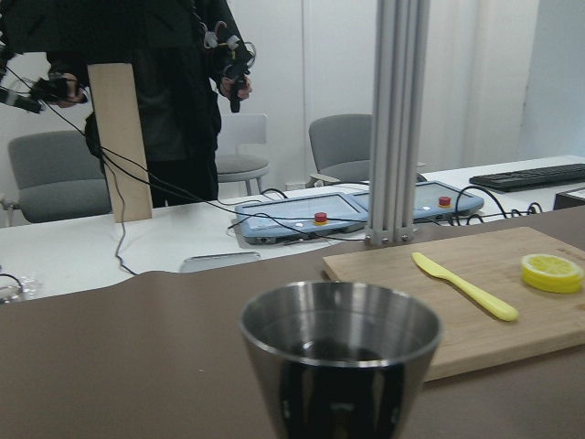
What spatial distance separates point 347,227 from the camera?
3.149 feet

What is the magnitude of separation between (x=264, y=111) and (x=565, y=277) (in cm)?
218.8

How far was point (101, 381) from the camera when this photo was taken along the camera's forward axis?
38.1 cm

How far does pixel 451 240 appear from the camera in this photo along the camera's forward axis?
60.2 centimetres

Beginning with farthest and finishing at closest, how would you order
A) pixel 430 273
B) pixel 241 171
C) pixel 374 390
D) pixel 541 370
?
pixel 241 171 → pixel 430 273 → pixel 541 370 → pixel 374 390

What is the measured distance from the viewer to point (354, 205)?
1.058 m

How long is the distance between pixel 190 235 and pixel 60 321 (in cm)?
54.1

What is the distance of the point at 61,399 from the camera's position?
1.189 feet

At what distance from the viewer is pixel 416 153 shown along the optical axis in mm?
598

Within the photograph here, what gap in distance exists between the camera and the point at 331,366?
0.167 meters

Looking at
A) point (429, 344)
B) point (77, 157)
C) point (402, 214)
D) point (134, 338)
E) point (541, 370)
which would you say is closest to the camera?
point (429, 344)

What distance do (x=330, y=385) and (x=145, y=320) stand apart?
0.354 metres

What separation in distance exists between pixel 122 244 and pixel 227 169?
0.944 m

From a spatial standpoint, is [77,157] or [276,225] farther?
[77,157]

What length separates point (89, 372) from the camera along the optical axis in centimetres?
39.3

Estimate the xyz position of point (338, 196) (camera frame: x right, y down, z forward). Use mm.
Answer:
(123, -69, 1141)

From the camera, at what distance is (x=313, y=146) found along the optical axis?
2.134 meters

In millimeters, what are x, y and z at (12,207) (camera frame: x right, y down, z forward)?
(-1326, -70, 2002)

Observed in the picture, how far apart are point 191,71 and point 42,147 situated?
1151 millimetres

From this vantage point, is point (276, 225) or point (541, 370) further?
point (276, 225)

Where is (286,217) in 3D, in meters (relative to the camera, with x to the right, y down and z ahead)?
(-0.015, -0.011, 1.004)

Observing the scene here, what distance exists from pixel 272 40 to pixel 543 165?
1553 mm

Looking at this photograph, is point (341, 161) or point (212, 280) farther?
point (341, 161)
